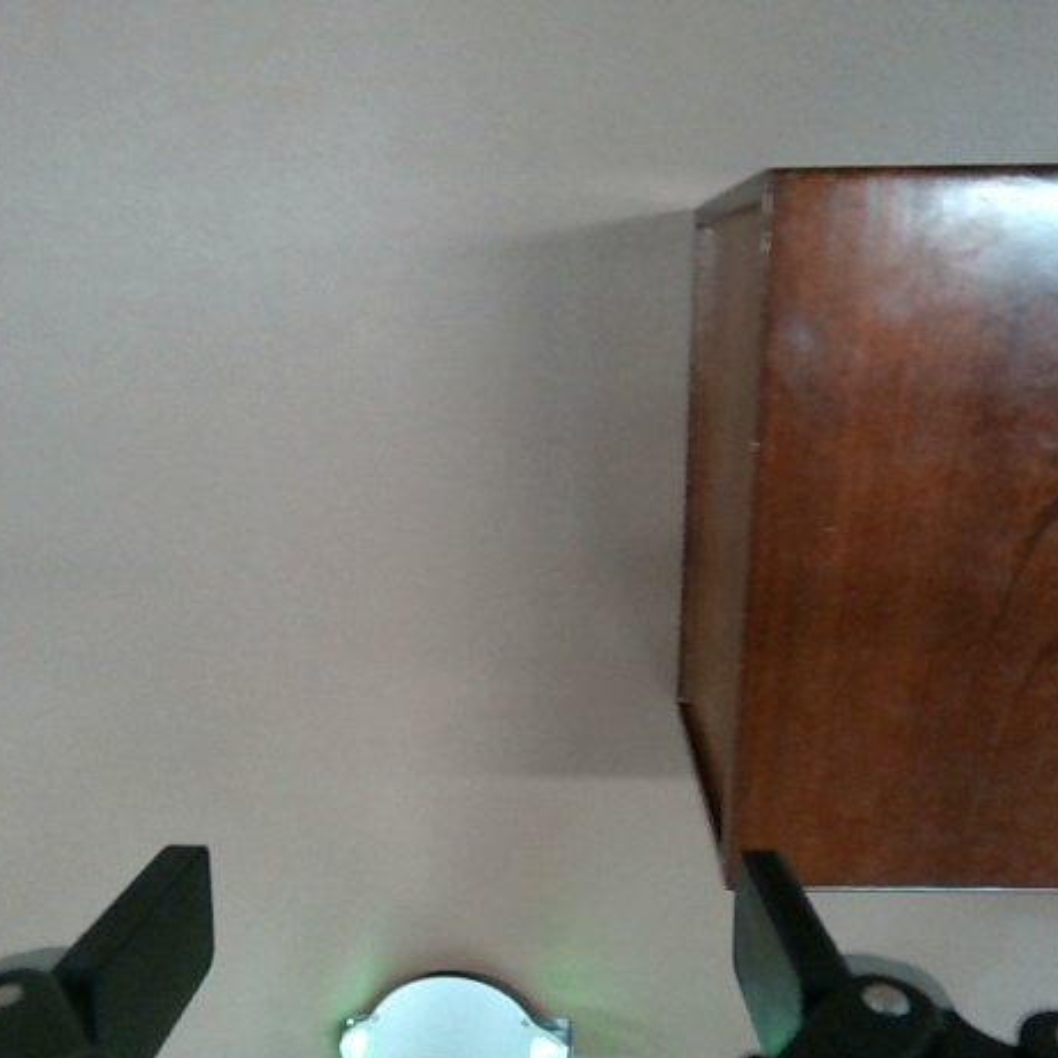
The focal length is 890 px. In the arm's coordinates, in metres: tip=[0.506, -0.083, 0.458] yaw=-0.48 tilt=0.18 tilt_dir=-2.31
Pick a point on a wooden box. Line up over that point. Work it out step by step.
Wooden box: pixel (967, 648)
Going straight down, the gripper lands at: (543, 474)
Error right in the picture ≈ 0.204 m
Error up in the picture ≈ -0.049 m
Picture right, in the arm's axes = (cos(yaw), sin(yaw)) = (cos(-0.48), sin(-0.48)) = (0.887, -0.462)
Picture up, in the arm's axes = (-sin(yaw), cos(yaw)) = (0.462, 0.887)
Move = error right * picture right + error up * picture up = 0.204 * (0.887, -0.462) + (-0.049) * (0.462, 0.887) = (0.158, -0.138) m
Target = tip + move = (0.506, -0.083) + (0.158, -0.138) = (0.664, -0.221) m
Length of the move = sqrt(0.158^2 + (-0.138)^2) = 0.210 m
Lined up already (within 0.02 m)? 0.210 >= 0.02, so no
